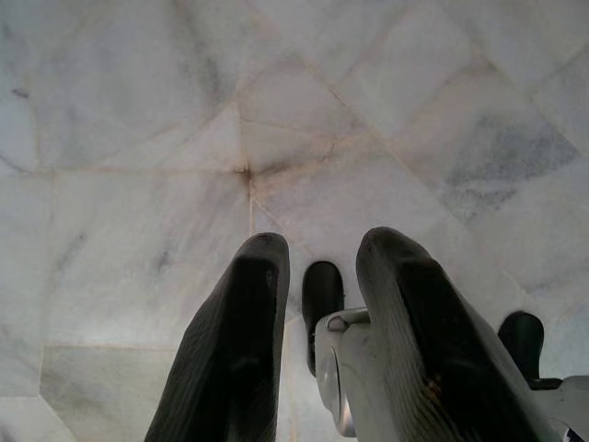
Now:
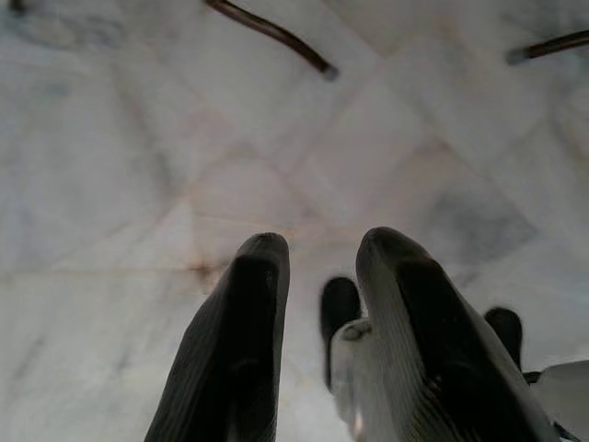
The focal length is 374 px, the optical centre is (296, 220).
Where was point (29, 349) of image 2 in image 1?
[70, 243]
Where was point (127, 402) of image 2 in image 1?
[165, 299]
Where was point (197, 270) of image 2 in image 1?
[241, 173]
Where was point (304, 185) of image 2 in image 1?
[350, 96]
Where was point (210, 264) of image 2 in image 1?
[254, 169]
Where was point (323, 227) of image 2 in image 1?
[368, 138]
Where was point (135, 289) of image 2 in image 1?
[178, 189]
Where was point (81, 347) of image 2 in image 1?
[122, 243]
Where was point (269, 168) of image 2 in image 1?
[316, 78]
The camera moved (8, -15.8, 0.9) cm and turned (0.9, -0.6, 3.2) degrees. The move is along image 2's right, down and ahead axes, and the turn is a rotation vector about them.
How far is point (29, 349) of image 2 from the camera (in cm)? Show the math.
In image 1: (70, 243)
Lens distortion: small
Without the rotation = (70, 243) rotated by (-0.9, 0.6, -3.2) degrees = (77, 261)
Disparity in y = 261 - 349 = -88 px
Pixels from centre = 261 - 220 = 41 px
Depth = (focal length * move down - pixels from centre * move ahead) / disparity = (374 * (-15.8) - 41 * 0.9) / (-88) = (-5909.2 - 36.9) / (-88) = -5946.1 / (-88) = 67.6 cm
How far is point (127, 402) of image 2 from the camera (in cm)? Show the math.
In image 1: (165, 299)
Lens distortion: small
Without the rotation = (165, 299) rotated by (-0.9, 0.6, -3.2) degrees = (174, 312)
Disparity in y = 312 - 402 = -90 px
Pixels from centre = 312 - 220 = 92 px
Depth = (focal length * move down - pixels from centre * move ahead) / disparity = (374 * (-15.8) - 92 * 0.9) / (-90) = (-5909.2 - 82.8) / (-90) = -5992 / (-90) = 66.6 cm
